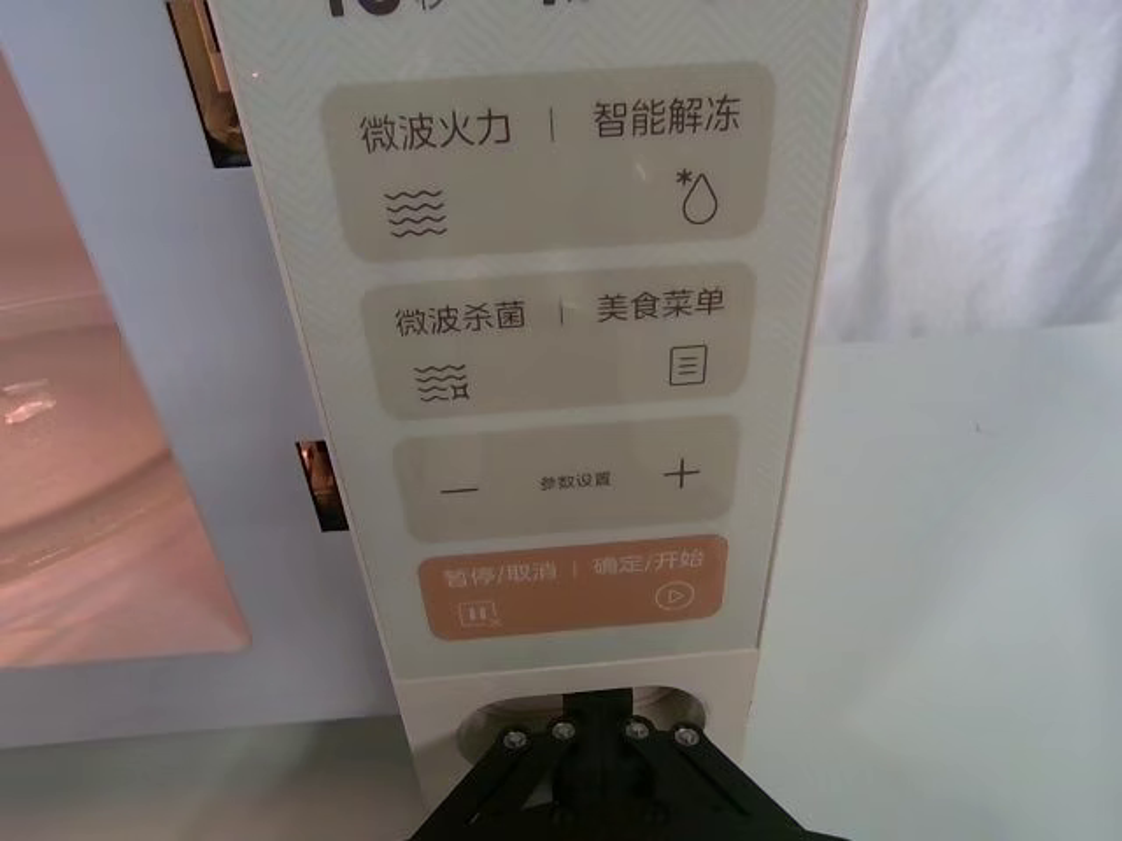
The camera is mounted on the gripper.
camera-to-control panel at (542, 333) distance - 10.5 centimetres
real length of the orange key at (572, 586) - 5.9 centimetres
